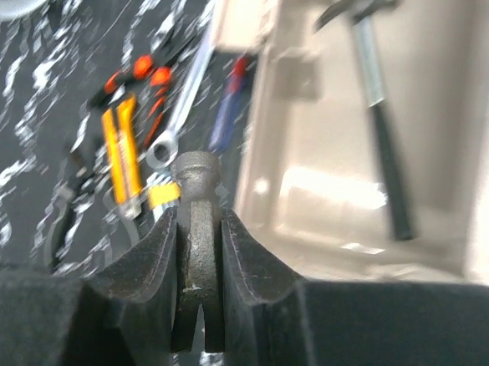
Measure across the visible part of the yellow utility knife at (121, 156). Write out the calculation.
True size ~ 13.2 cm
Endpoints: (118, 104), (126, 217)
Size in the image = sqrt((126 - 118)**2 + (217 - 104)**2) = 113 px
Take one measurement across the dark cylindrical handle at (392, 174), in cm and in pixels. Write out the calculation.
True size ~ 13.0 cm
Endpoints: (379, 102), (405, 240)
Size in the image = sqrt((405 - 379)**2 + (240 - 102)**2) = 140 px
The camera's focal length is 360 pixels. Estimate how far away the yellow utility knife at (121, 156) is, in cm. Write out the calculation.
Distance from the camera = focal length * true size / size in the image = 360 * 13.2 / 113 = 42.1 cm
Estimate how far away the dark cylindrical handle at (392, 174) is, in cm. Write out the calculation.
Distance from the camera = focal length * true size / size in the image = 360 * 13.0 / 140 = 33.4 cm
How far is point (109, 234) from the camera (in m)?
0.43
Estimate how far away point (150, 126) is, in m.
0.43
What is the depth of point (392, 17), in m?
0.36
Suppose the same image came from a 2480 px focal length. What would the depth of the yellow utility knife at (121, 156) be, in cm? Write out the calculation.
Distance from the camera = focal length * true size / size in the image = 2480 * 13.2 / 113 = 289.7 cm
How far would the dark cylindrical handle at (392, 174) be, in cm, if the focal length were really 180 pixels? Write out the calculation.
Distance from the camera = focal length * true size / size in the image = 180 * 13.0 / 140 = 16.7 cm
